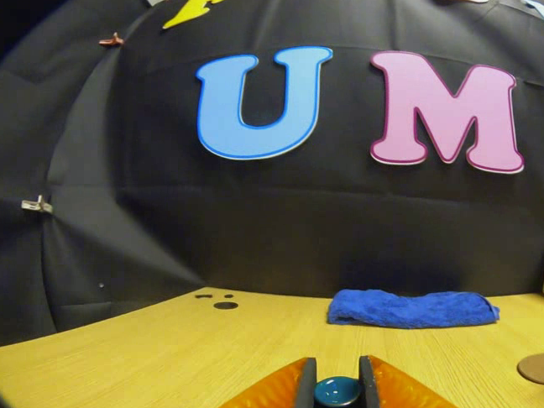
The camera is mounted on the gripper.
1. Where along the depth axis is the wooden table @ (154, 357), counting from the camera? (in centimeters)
The depth is 27.3 cm.
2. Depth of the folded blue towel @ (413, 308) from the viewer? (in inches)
That's 16.9 in.
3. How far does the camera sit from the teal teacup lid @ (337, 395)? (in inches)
About 3.6 in from the camera.
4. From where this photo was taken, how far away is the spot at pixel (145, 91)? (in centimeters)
About 65.4 cm.
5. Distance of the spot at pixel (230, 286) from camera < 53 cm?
No
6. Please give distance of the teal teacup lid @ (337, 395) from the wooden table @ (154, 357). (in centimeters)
Close to 28.7 cm.
